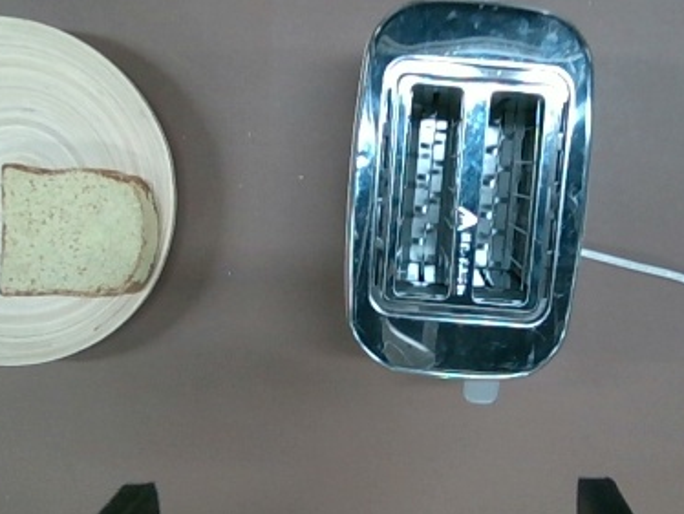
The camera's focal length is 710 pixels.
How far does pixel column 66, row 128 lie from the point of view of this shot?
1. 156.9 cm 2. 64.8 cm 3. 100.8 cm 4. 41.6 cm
2
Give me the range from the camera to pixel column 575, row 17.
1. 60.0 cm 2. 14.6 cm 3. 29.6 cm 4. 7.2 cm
1
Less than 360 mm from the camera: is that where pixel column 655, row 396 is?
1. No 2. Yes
1
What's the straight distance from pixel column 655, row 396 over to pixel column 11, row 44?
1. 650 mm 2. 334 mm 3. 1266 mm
1
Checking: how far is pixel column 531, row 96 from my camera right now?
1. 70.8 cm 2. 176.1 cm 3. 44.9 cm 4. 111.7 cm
3
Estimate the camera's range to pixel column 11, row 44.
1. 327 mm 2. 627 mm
2
